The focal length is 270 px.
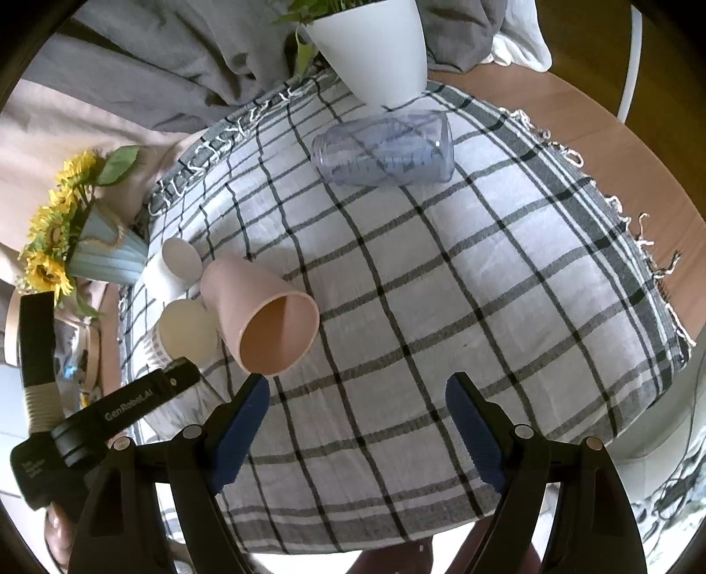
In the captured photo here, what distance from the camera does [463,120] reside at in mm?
240

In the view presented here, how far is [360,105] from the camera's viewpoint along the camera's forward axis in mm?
309

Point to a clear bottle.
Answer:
(384, 148)

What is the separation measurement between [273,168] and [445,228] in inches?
9.85

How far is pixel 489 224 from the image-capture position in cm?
19.9

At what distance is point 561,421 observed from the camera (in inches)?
5.40

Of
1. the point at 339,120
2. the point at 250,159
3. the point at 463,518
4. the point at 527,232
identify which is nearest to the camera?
the point at 463,518

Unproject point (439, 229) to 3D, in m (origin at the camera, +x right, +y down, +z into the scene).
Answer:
(0.069, -0.062, 0.214)

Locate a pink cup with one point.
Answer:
[260,314]

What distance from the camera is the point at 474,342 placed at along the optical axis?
17.9 centimetres

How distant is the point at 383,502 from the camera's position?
0.539ft

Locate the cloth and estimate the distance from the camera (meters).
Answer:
[486, 283], 0.188 meters

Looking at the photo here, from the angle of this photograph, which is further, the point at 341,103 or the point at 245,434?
the point at 341,103

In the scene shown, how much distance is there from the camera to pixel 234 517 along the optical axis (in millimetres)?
198

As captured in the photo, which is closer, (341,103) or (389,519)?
(389,519)

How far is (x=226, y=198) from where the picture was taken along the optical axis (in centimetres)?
34.5

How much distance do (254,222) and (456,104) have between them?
28.7cm

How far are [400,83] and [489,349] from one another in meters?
0.32

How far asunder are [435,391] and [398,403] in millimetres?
28

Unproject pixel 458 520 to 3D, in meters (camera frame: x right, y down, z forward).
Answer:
(0.074, 0.158, 0.141)
